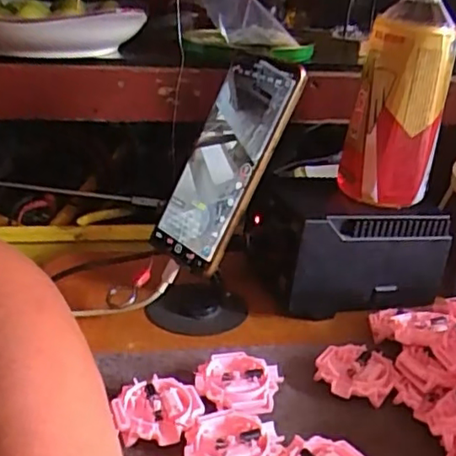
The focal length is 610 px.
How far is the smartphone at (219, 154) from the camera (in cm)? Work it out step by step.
Edge pixels: (276, 62), (179, 261)
Physical span parallel to the image plane: about 16.6 cm
Apparent span = sqrt((276 - 179)^2 + (261 - 62)^2) = 221 px
Distance from the camera = focal length * physical span / apparent span = 610 * 16.6 / 221 = 45.8 cm
